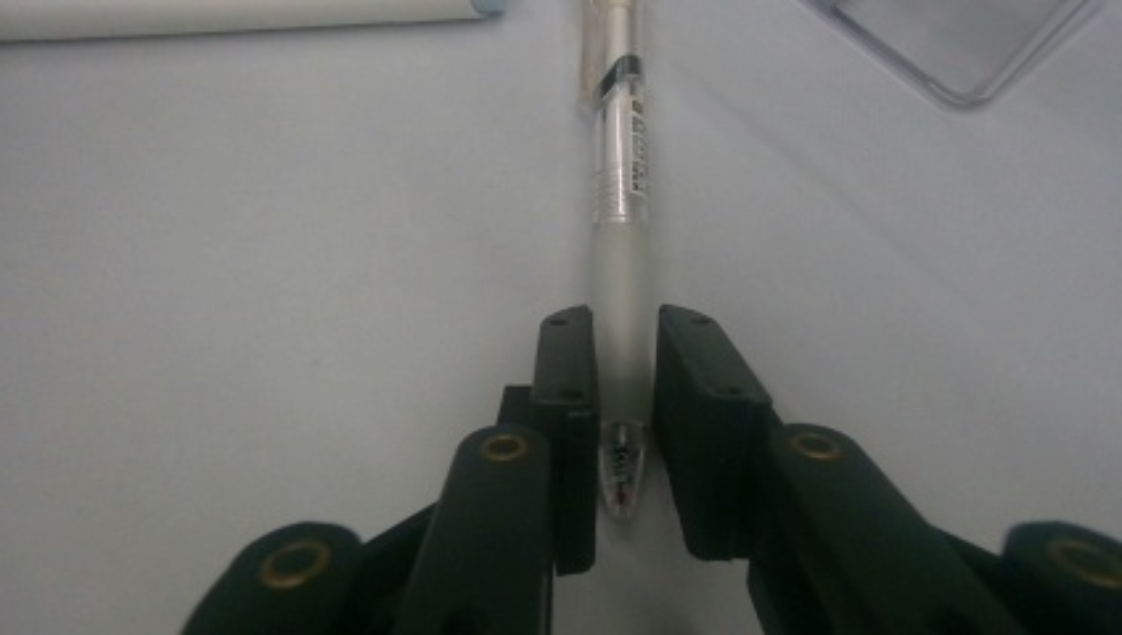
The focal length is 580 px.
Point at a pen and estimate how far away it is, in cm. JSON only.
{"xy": [612, 64], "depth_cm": 13.4}
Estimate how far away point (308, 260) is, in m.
0.123
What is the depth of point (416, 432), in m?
0.110
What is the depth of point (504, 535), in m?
0.055
